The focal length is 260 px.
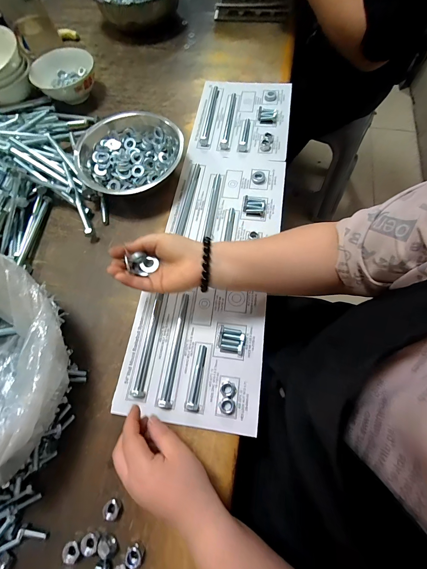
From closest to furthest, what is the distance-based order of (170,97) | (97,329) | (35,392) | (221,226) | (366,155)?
(35,392), (97,329), (221,226), (170,97), (366,155)

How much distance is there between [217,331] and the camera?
14.68 inches

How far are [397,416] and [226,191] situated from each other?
40.1 centimetres

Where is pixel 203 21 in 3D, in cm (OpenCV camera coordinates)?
(-2.8, -71.5, 69.2)

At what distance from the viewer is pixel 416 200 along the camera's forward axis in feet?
0.719

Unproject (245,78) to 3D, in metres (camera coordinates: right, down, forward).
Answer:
(0.076, -0.489, 0.604)

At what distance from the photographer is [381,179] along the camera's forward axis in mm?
1332

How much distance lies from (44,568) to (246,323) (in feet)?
1.173

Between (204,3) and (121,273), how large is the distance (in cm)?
90.7

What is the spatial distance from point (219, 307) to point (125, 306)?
14.5cm

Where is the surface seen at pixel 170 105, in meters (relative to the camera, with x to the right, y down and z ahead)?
(-0.095, -0.393, 0.563)

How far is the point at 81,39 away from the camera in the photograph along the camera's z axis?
688mm

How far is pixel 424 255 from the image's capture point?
20.9 cm

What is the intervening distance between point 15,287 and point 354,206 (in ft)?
4.494

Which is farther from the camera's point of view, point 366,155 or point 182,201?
point 366,155

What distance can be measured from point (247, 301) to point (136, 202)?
283 millimetres

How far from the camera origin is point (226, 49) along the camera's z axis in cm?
62.9

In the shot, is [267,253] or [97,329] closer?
[267,253]

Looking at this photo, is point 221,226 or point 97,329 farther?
point 221,226

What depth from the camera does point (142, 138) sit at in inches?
19.26

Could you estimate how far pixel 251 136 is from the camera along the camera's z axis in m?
0.508

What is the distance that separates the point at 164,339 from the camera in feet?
1.236

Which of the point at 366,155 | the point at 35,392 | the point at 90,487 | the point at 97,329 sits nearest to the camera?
the point at 35,392
